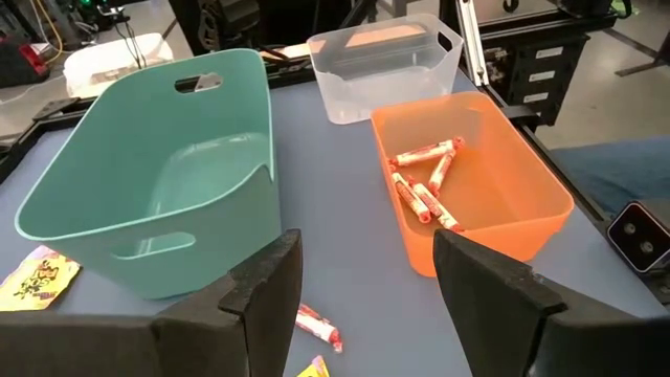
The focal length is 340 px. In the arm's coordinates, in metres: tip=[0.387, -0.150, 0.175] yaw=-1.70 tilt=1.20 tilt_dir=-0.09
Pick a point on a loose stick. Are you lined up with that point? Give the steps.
Loose stick: pixel (317, 327)
Going straight down, the gripper lands: below the image
Offset right in the image ≈ -0.046 m
Offset up in the image ≈ 0.060 m
Image right, in the arm's axes = (cos(yaw), sin(yaw)) = (cos(-1.70), sin(-1.70)) = (-0.129, -0.992)
Image up, in the arm's axes = (-sin(yaw), cos(yaw)) = (0.992, -0.129)
Move = offset right × image right + offset up × image up = -0.046 × (-0.129, -0.992) + 0.060 × (0.992, -0.129) = (0.065, 0.038) m
New position = tip + move = (0.387, -0.150) + (0.065, 0.038) = (0.452, -0.112) m
Distance to move = √(0.065² + 0.038²) = 0.075 m
Lined up (within 0.02 m)? 0.075 ≥ 0.02, so no
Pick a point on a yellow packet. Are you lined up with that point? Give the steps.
Yellow packet: pixel (38, 283)
Going straight down, the gripper lands: below the image
Offset right in the image ≈ -0.338 m
Offset up in the image ≈ 0.125 m
Image right, in the arm's axes = (cos(yaw), sin(yaw)) = (cos(-1.70), sin(-1.70)) = (-0.129, -0.992)
Image up, in the arm's axes = (-sin(yaw), cos(yaw)) = (0.992, -0.129)
Move = offset right × image right + offset up × image up = -0.338 × (-0.129, -0.992) + 0.125 × (0.992, -0.129) = (0.168, 0.319) m
New position = tip + move = (0.387, -0.150) + (0.168, 0.319) = (0.555, 0.169) m
Distance to move = √(0.168² + 0.319²) = 0.361 m
Lined up (within 0.02 m)? 0.361 ≥ 0.02, so no
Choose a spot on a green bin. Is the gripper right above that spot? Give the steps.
Green bin: pixel (157, 179)
Going straight down, the gripper lands: below the image
Offset right in the image ≈ -0.264 m
Offset up in the image ≈ 0.268 m
Image right, in the arm's axes = (cos(yaw), sin(yaw)) = (cos(-1.70), sin(-1.70)) = (-0.129, -0.992)
Image up, in the arm's axes = (-sin(yaw), cos(yaw)) = (0.992, -0.129)
Move = offset right × image right + offset up × image up = -0.264 × (-0.129, -0.992) + 0.268 × (0.992, -0.129) = (0.300, 0.227) m
New position = tip + move = (0.387, -0.150) + (0.300, 0.227) = (0.687, 0.077) m
Distance to move = √(0.300² + 0.227²) = 0.376 m
Lined up (within 0.02 m)? 0.376 ≥ 0.02, so no
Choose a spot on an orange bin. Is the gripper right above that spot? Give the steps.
Orange bin: pixel (472, 179)
Going straight down, the gripper lands: below the image
Offset right in the image ≈ 0.117 m
Offset up in the image ≈ 0.213 m
Image right, in the arm's axes = (cos(yaw), sin(yaw)) = (cos(-1.70), sin(-1.70)) = (-0.129, -0.992)
Image up, in the arm's axes = (-sin(yaw), cos(yaw)) = (0.992, -0.129)
Move = offset right × image right + offset up × image up = 0.117 × (-0.129, -0.992) + 0.213 × (0.992, -0.129) = (0.196, -0.144) m
New position = tip + move = (0.387, -0.150) + (0.196, -0.144) = (0.583, -0.294) m
Distance to move = √(0.196² + (-0.144)²) = 0.243 m
Lined up (within 0.02 m)? 0.243 ≥ 0.02, so no
